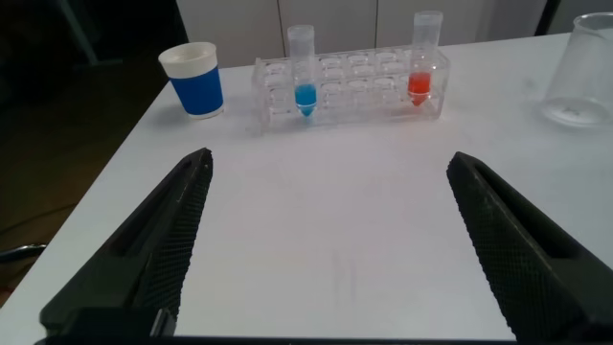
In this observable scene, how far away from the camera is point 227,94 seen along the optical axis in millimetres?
520

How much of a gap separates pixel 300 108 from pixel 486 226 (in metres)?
0.329

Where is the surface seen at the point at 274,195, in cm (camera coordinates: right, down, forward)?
(-2.8, 2.5, 32.7)

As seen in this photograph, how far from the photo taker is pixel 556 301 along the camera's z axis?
0.065 metres

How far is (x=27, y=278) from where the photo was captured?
0.907ft

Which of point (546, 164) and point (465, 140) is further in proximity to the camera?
point (465, 140)

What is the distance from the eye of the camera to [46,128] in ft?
6.980

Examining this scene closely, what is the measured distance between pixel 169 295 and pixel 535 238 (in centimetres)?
9.5

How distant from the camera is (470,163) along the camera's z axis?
0.346 feet

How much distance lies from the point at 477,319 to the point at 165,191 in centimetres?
22.4

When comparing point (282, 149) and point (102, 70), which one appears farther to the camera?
point (102, 70)

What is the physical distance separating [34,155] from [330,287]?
92.66 inches

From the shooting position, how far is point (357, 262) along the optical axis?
0.839ft

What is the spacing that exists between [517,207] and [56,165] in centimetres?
225.6

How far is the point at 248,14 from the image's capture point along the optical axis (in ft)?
3.907

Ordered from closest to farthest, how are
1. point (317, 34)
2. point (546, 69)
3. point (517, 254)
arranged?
point (517, 254)
point (546, 69)
point (317, 34)

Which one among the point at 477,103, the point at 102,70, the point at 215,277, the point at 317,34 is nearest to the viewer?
the point at 215,277

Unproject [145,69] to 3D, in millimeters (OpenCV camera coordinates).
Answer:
(-1403, -915, 2765)

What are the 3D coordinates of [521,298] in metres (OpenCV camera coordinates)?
(0.054, 0.031, 0.076)

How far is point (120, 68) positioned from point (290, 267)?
324.9cm

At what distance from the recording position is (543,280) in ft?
0.225

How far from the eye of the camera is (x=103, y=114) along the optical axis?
2.195 metres
